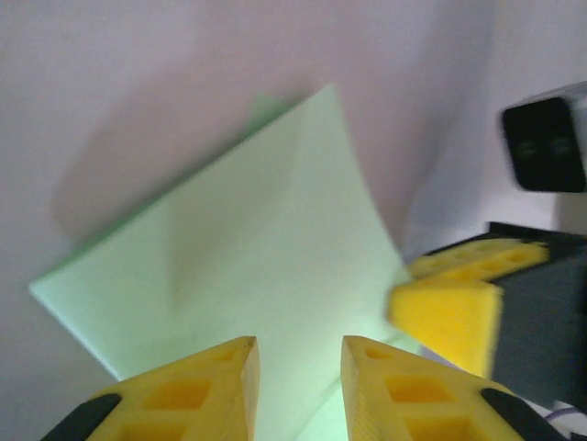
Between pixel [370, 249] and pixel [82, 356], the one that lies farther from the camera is pixel [370, 249].
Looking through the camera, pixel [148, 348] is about 9.3 cm away.
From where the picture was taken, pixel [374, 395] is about 6.3 cm away.
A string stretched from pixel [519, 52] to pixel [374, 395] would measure 31.3 cm.
